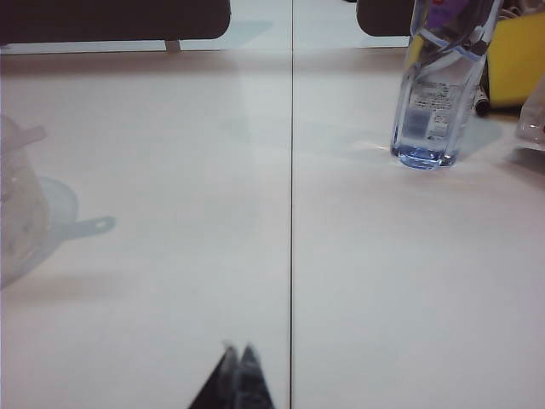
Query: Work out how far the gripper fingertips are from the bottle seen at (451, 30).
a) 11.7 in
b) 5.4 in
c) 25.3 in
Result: a) 11.7 in
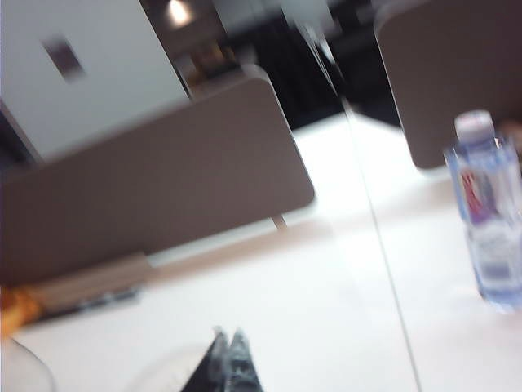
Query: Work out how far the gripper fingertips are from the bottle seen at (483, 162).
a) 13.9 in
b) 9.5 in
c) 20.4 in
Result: a) 13.9 in
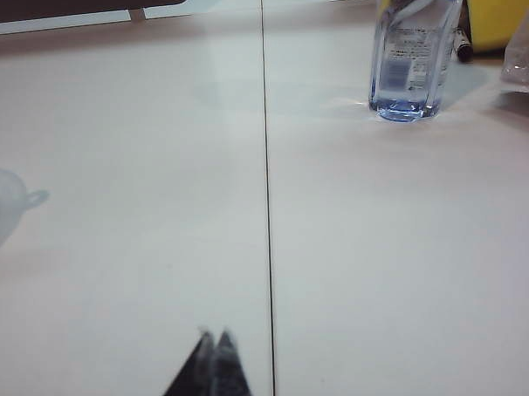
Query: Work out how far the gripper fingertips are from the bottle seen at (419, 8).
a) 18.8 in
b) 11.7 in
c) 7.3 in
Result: b) 11.7 in
